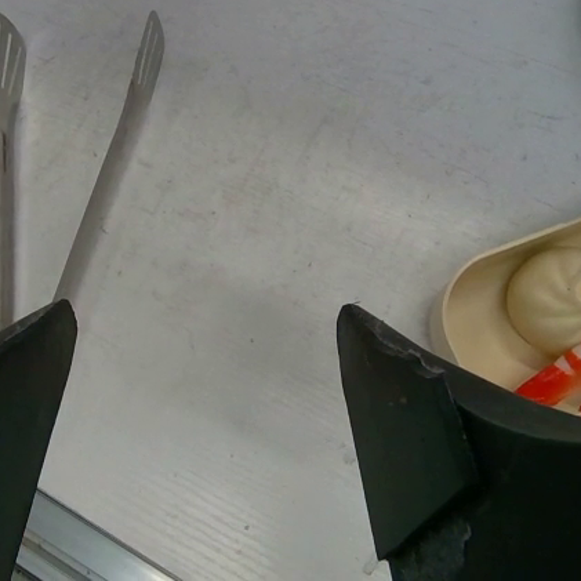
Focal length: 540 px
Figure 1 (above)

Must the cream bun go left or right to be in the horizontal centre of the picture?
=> left
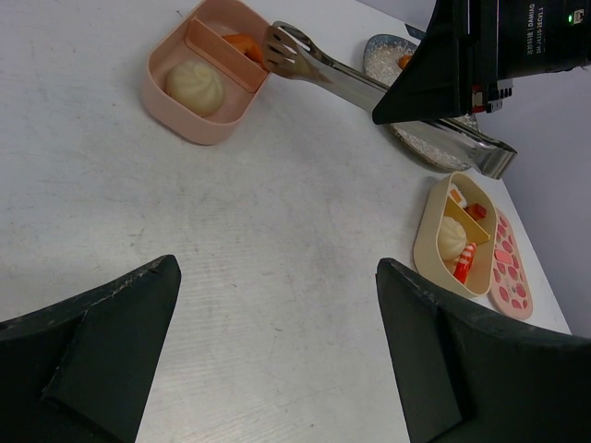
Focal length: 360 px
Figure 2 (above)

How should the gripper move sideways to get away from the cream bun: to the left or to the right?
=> right
